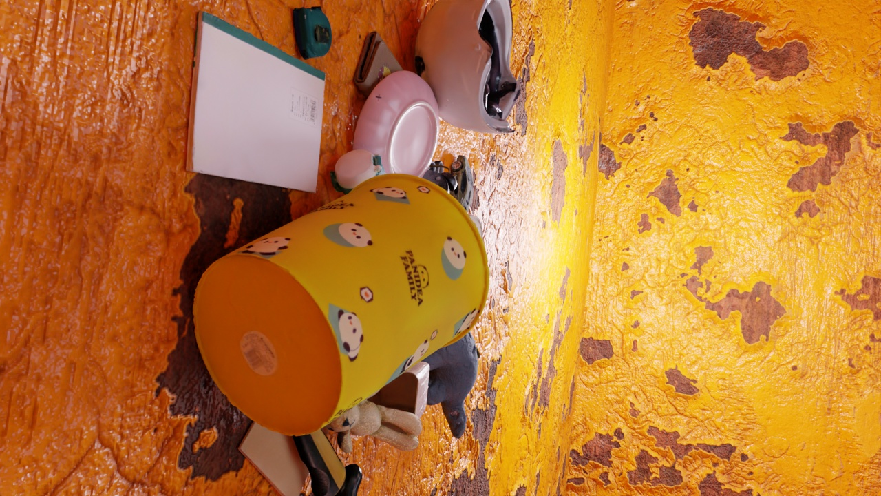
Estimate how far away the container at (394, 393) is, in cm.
94.6
